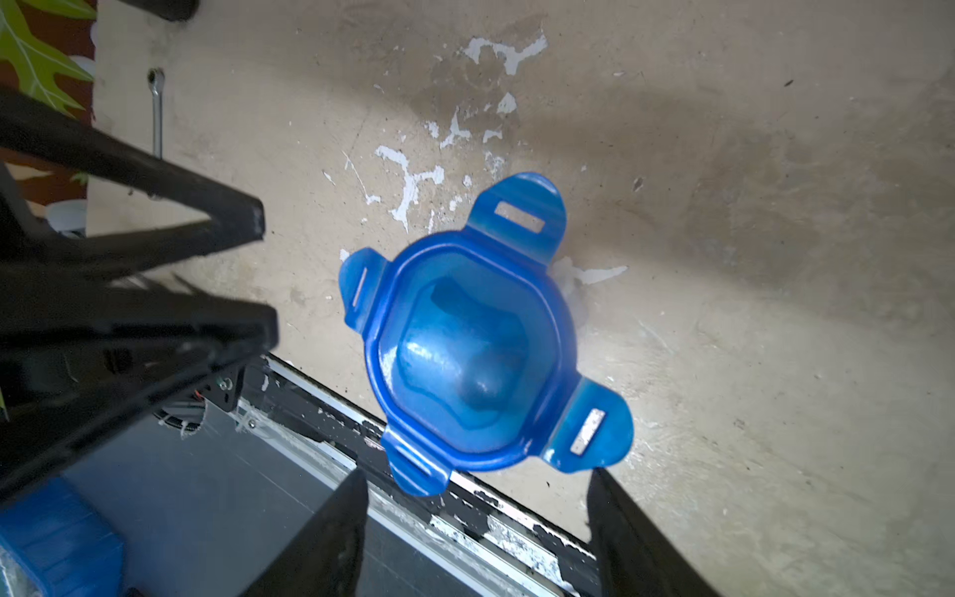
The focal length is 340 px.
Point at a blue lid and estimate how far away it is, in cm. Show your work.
Position in the image: (459, 314)
Edges: (370, 381), (570, 317)
Apparent span = sqrt((570 - 370)^2 + (381 - 317)^2) = 210 px
True span ≈ 8.3 cm
Distance = focal length * true span / apparent span = 340 * 8.3 / 210 = 13.4 cm
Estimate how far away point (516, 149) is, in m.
0.26
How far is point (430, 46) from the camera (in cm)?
27.2
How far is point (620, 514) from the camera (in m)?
0.08
